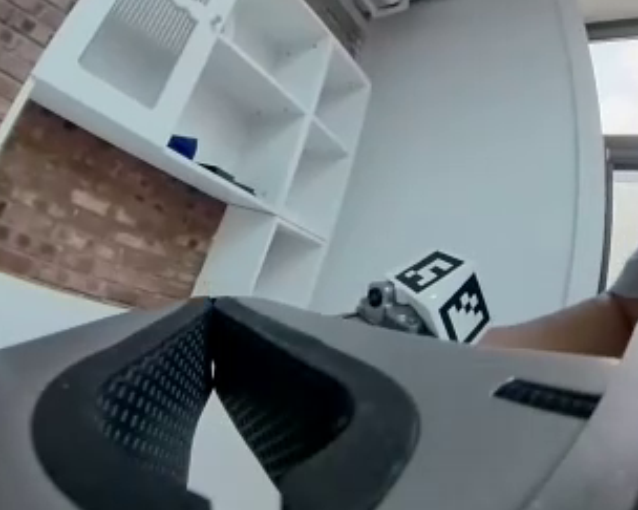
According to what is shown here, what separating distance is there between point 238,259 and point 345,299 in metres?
0.660

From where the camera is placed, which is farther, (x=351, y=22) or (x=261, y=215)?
(x=351, y=22)

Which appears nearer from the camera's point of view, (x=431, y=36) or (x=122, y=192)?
(x=122, y=192)

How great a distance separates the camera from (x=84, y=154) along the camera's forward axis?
65.4 cm

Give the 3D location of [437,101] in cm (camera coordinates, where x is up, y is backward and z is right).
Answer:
(65.5, -140.0, 58.5)

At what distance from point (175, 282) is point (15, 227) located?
0.545 m

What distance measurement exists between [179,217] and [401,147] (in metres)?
1.036

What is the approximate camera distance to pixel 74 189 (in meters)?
0.663

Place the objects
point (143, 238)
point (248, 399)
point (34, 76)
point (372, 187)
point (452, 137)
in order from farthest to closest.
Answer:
point (372, 187)
point (452, 137)
point (143, 238)
point (34, 76)
point (248, 399)

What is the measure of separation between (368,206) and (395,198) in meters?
0.128

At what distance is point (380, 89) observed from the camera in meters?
1.552

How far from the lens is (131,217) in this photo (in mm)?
826

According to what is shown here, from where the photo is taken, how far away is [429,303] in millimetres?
273

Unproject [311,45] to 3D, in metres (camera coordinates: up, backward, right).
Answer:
(0.709, -0.960, 0.018)

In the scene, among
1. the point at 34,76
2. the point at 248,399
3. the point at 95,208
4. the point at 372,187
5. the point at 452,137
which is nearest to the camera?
the point at 248,399

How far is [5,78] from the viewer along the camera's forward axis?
42.1 centimetres

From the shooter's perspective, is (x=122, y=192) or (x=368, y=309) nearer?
(x=368, y=309)

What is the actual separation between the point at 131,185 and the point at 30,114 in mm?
355

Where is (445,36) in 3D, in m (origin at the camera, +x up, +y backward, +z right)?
(1.014, -1.401, 0.721)

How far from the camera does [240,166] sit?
0.990 metres

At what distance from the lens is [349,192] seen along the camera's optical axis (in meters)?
1.552

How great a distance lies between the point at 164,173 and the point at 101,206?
0.739ft

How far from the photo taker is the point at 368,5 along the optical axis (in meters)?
1.362
